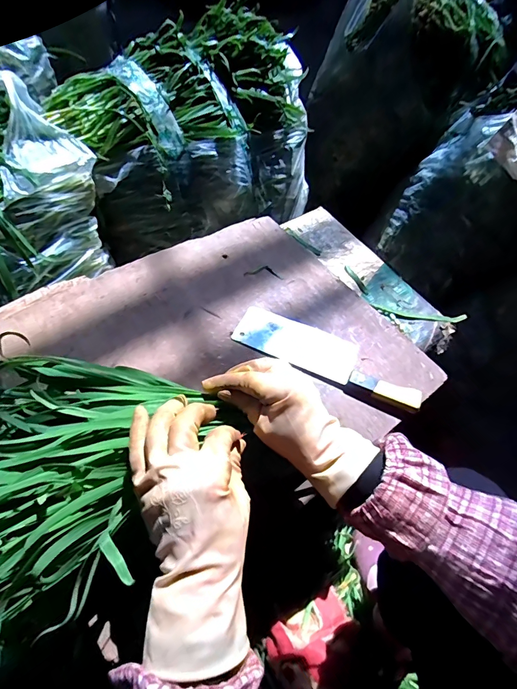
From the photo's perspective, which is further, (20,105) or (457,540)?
(20,105)

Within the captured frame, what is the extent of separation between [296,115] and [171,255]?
0.44m

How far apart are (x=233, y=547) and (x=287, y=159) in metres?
0.81

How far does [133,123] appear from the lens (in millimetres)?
679

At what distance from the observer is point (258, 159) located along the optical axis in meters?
0.81

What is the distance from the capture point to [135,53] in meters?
0.73

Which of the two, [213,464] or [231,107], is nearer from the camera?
[213,464]

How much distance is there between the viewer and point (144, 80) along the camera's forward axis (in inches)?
28.00

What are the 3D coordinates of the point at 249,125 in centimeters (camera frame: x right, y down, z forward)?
(-1.9, -44.2, 76.7)

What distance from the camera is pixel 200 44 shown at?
29.91 inches

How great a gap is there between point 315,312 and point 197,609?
0.42m

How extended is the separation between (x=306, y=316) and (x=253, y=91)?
19.97 inches

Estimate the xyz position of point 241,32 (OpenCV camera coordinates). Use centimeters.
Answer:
(-3.4, -61.7, 75.5)

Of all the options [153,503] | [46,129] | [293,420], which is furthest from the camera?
[46,129]

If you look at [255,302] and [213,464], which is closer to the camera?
[213,464]

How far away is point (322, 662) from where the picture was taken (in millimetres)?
511

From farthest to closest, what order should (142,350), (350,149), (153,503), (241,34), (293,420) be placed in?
1. (350,149)
2. (241,34)
3. (142,350)
4. (293,420)
5. (153,503)

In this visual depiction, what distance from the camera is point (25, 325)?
1.755 ft

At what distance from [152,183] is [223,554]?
26.83 inches

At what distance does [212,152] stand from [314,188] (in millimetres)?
464

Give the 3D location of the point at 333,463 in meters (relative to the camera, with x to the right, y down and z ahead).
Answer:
(0.068, 0.107, 0.332)

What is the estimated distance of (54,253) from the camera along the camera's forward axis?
2.015 ft

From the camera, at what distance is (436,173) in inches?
32.05
